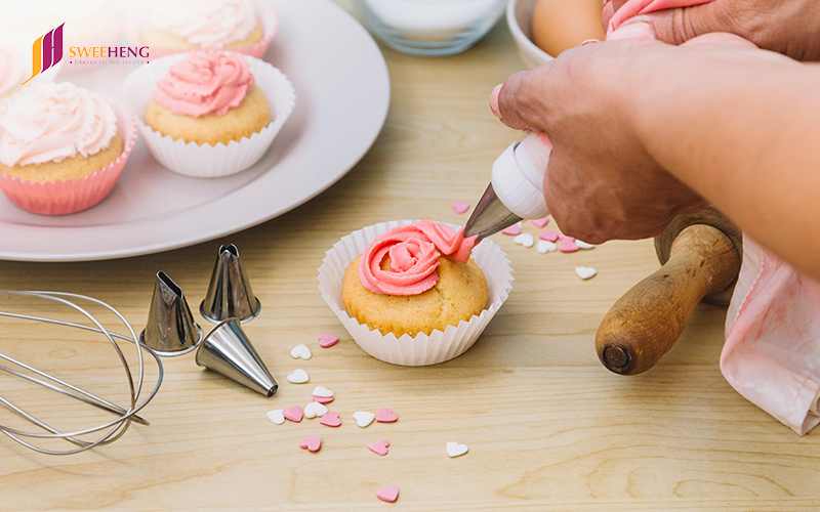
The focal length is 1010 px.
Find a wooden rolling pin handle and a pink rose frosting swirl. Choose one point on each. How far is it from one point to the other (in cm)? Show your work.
Wooden rolling pin handle: at (665, 300), depth: about 35.5 cm
Pink rose frosting swirl: at (411, 257), depth: about 37.4 cm
Difference across the image: about 9.1 cm
Depth difference = 37.4 - 35.5 = 1.9 cm
Total distance = sqrt(difference across the image^2 + depth difference^2) = sqrt(9.1^2 + 1.9^2) = 9.3 cm
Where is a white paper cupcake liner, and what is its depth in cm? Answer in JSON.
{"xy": [421, 341], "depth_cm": 36.0}
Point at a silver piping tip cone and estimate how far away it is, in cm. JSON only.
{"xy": [169, 321], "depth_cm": 36.4}
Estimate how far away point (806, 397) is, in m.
0.35
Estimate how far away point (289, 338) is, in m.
0.38
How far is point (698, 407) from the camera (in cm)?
36.1
